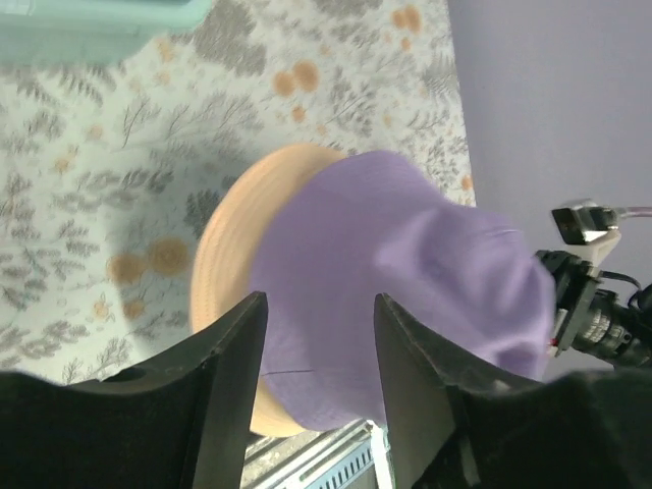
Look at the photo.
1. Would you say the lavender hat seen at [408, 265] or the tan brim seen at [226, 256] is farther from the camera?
The tan brim.
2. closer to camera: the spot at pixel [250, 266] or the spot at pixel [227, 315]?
The spot at pixel [227, 315].
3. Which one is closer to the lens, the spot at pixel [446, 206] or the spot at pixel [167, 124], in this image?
The spot at pixel [446, 206].
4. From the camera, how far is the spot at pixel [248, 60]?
451 millimetres.
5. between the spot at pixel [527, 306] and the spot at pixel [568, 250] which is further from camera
The spot at pixel [568, 250].
